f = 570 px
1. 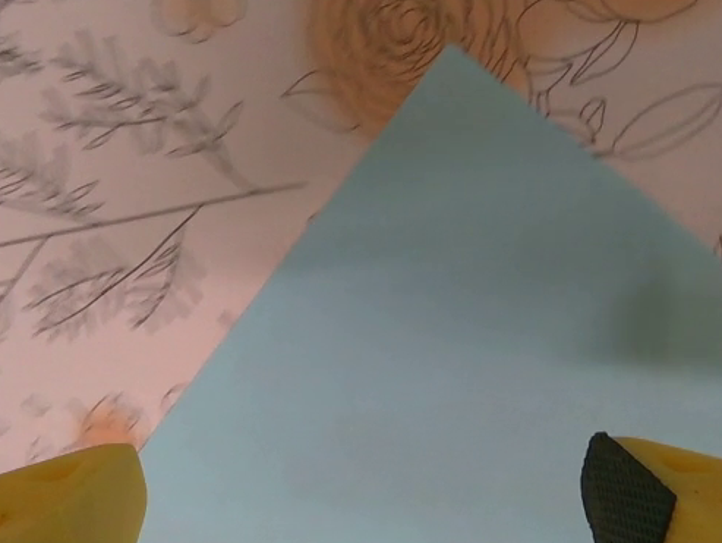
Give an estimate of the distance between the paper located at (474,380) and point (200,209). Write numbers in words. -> Three inches
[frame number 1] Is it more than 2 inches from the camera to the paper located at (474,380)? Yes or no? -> Yes
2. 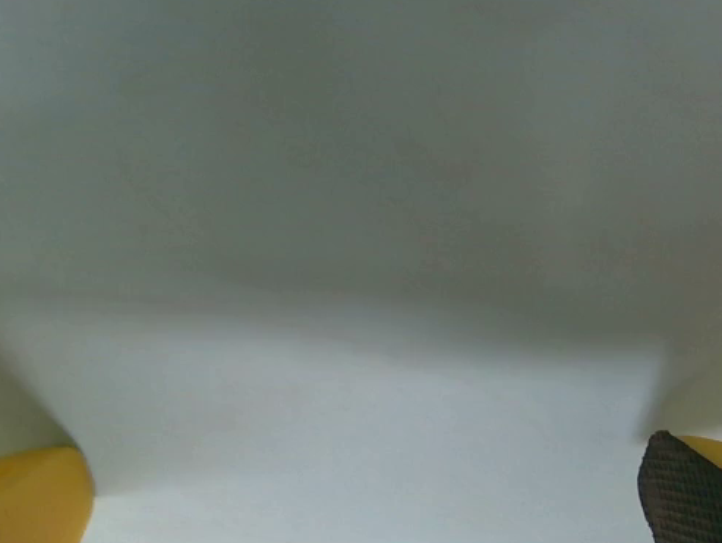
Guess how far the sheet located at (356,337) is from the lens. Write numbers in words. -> Three inches
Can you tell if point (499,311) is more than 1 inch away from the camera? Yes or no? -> Yes
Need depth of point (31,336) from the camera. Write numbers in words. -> Three inches
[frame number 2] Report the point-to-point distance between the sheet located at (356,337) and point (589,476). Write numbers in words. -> Two inches
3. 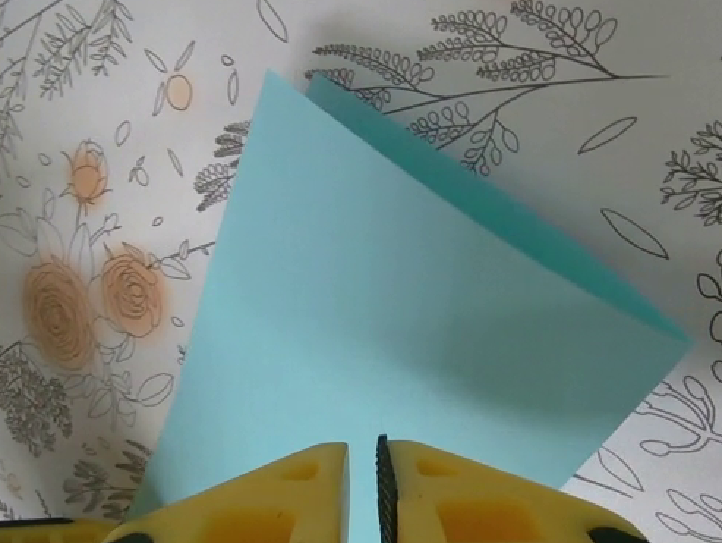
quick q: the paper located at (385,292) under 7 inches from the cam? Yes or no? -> Yes
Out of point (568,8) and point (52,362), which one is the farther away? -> Point (52,362)
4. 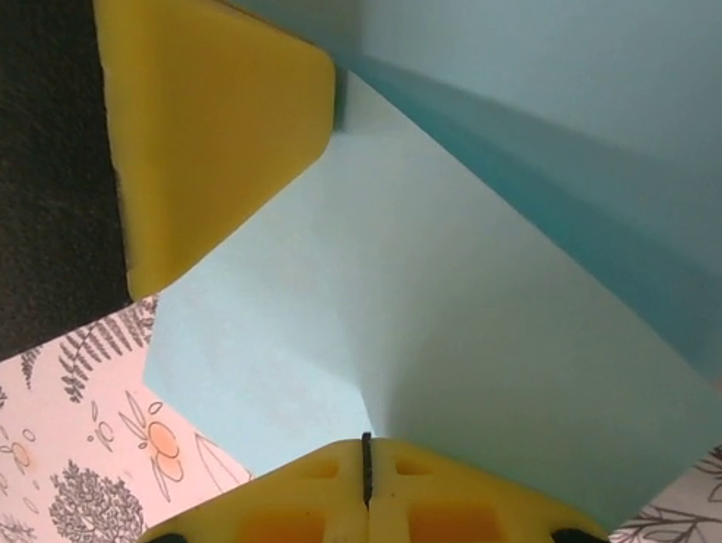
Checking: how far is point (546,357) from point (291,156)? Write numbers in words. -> Two inches
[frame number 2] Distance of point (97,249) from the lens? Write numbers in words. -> Three inches
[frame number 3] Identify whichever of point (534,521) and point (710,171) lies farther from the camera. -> Point (710,171)
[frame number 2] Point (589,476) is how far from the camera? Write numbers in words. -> Four inches
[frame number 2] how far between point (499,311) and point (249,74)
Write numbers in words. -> Two inches
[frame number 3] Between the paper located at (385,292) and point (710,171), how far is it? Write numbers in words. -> Three inches
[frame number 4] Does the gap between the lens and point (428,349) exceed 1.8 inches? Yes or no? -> Yes
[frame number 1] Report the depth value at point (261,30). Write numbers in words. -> Four inches
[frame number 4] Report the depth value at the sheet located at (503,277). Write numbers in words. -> Three inches
